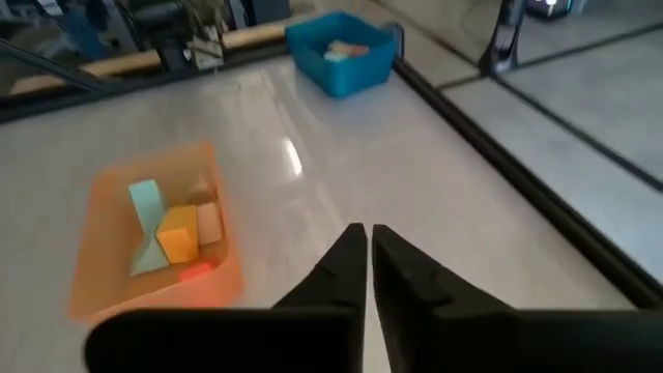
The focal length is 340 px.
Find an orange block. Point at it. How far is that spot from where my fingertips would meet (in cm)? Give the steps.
Where the fingertips would meet: pixel (362, 245), depth ≈ 10.9 cm
Orange block: pixel (178, 228), depth ≈ 32.7 cm
Ahead = object depth - fingertip depth = 32.7 - 10.9 = 21.8 cm
Right of the fingertips ≈ -15.7 cm
Down from the fingertips ≈ 2.1 cm
Total distance = sqrt(ahead^2 + right^2 + down^2) = sqrt(21.8^2 + (-15.7)^2 + 2.1^2) = 26.9 cm
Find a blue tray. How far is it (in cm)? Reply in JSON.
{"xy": [346, 77], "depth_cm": 51.2}
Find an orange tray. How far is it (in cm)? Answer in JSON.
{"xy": [109, 291], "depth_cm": 30.2}
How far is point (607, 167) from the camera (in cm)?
146.6
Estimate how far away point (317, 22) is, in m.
0.615
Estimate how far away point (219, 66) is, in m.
0.647
